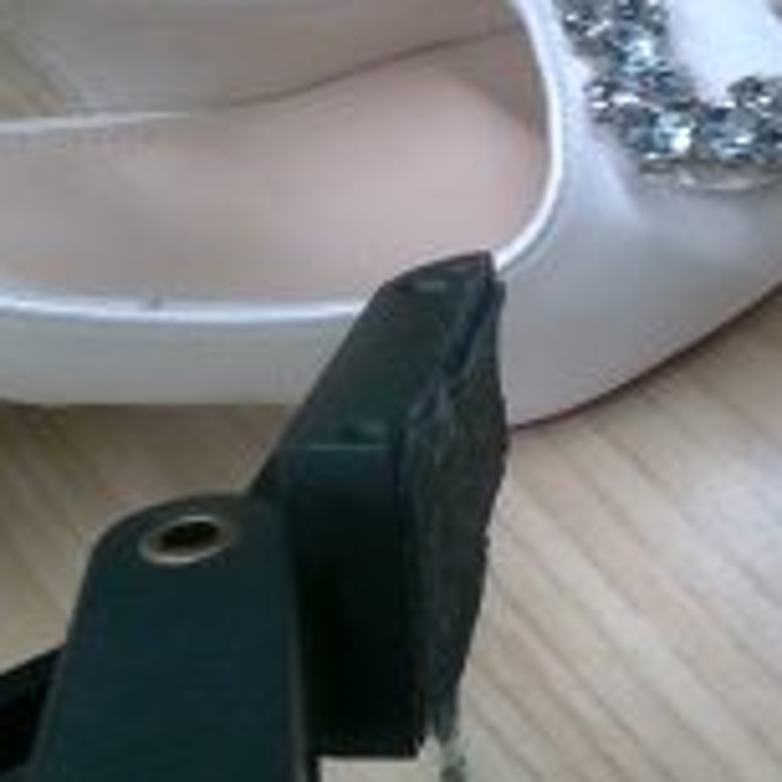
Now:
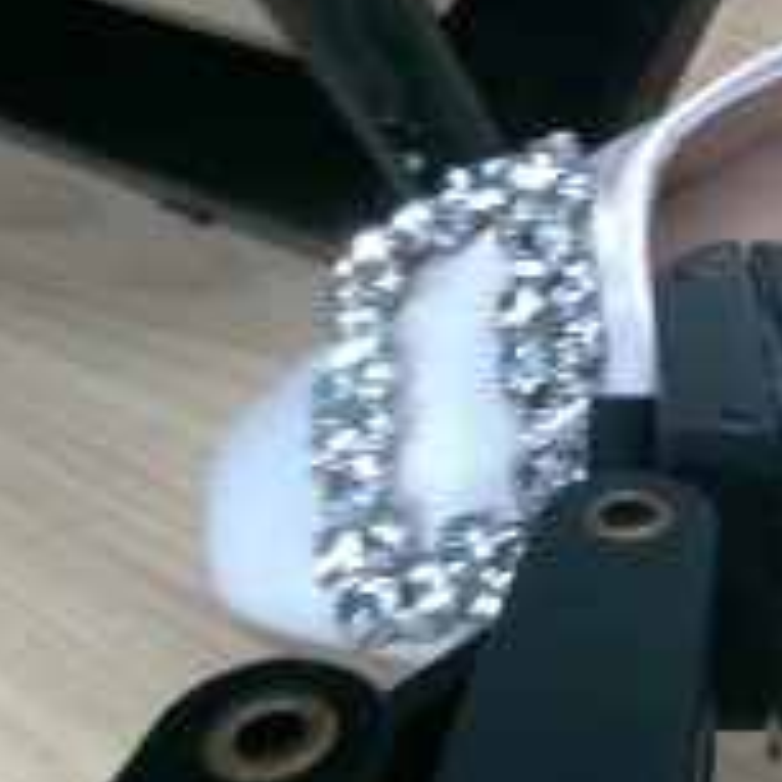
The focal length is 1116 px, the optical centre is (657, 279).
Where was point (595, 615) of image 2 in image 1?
on the gripper
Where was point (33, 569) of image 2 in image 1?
out of view
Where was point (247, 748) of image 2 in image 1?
on the gripper
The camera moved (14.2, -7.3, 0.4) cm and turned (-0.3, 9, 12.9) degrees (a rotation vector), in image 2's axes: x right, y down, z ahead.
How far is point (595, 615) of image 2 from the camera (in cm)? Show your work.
In image 1: it moves with the camera, so can't triangulate
Depth ≈ 6.3 cm
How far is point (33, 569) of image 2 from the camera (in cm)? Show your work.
In image 1: out of view, so can't triangulate
Depth ≈ 17.0 cm
